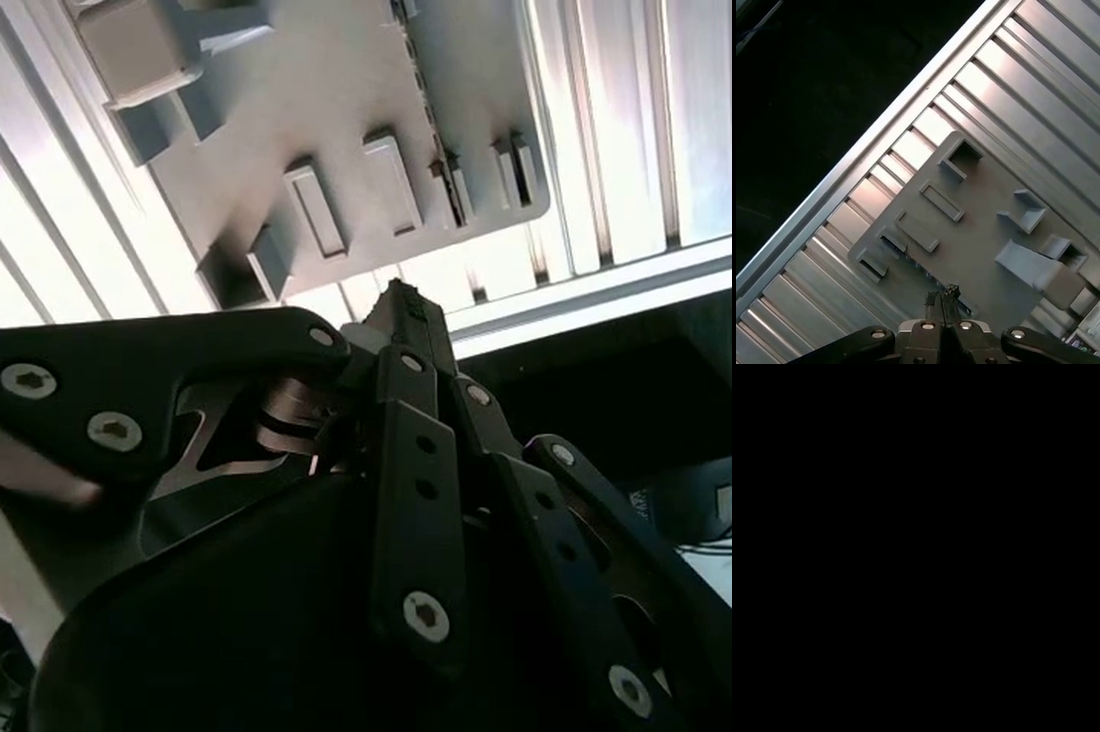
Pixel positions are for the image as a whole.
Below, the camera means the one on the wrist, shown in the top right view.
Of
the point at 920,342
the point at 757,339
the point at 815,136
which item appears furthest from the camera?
the point at 815,136

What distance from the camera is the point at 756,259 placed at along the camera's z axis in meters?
0.37

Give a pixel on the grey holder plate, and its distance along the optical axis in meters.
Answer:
(983, 228), 0.366 meters

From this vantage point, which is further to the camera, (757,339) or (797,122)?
(797,122)

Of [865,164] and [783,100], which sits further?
[783,100]

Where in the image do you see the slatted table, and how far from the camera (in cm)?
(1059, 76), 38.4 cm

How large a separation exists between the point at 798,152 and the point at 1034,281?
1.13 m

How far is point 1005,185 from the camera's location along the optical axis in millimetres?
370

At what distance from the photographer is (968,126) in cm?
38.1

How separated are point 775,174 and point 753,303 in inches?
36.06

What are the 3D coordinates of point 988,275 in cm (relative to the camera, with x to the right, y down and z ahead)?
(8.7, 11.4, 36.4)

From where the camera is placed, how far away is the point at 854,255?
36.2 cm

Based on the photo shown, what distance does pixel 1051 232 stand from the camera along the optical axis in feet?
1.20

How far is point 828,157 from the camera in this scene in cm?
119.3

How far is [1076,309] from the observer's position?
1.211 ft

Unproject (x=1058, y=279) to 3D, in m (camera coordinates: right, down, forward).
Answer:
(0.108, 0.075, 0.226)

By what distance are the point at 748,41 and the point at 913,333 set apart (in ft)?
3.96

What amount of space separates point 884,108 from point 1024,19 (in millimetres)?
867

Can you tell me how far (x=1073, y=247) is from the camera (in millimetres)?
332
